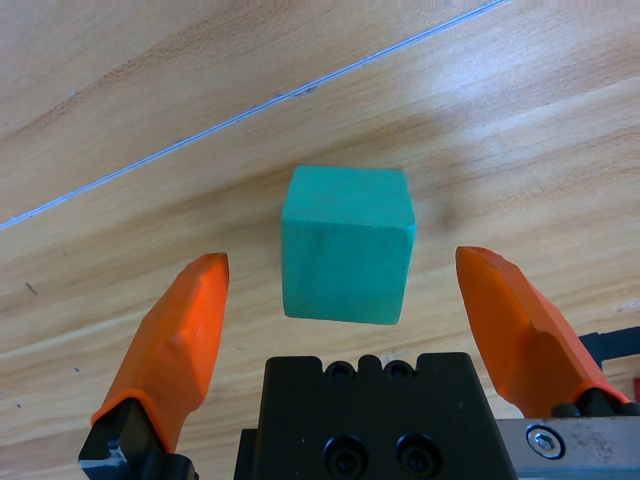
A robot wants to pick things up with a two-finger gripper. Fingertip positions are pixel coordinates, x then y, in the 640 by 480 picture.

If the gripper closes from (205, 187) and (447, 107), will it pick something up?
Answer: No

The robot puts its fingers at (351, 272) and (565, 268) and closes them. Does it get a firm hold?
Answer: No

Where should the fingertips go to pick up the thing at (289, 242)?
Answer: [[265, 221], [429, 230]]

